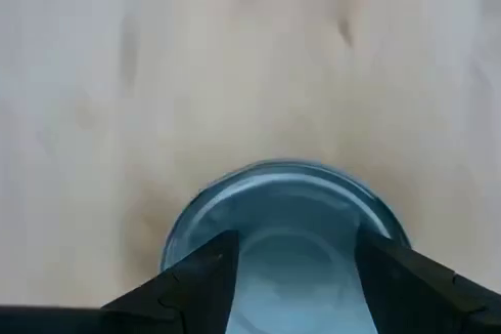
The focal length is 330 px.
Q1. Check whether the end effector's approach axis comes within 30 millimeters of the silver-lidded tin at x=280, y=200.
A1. Yes

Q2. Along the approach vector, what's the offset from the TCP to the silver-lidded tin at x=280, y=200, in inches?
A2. That'd be 0.4 inches.

